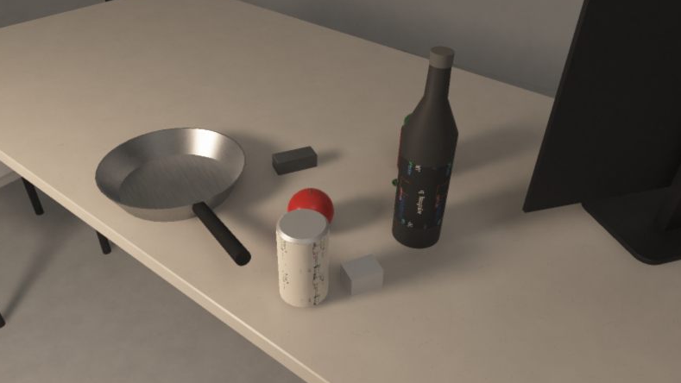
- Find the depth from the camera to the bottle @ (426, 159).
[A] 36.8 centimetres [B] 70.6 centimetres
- [B] 70.6 centimetres
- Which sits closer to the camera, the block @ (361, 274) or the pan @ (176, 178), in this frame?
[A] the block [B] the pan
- [A] the block
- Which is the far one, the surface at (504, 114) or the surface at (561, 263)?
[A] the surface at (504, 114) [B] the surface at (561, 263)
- [A] the surface at (504, 114)
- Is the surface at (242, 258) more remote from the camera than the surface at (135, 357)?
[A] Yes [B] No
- [B] No
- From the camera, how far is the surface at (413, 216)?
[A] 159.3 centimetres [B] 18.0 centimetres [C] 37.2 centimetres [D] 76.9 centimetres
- [D] 76.9 centimetres
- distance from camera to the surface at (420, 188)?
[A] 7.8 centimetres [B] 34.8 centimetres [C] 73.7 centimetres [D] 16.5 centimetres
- [C] 73.7 centimetres
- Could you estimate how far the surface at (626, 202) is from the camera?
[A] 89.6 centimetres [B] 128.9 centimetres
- [A] 89.6 centimetres
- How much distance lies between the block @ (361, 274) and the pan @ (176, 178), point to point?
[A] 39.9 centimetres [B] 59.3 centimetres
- [A] 39.9 centimetres
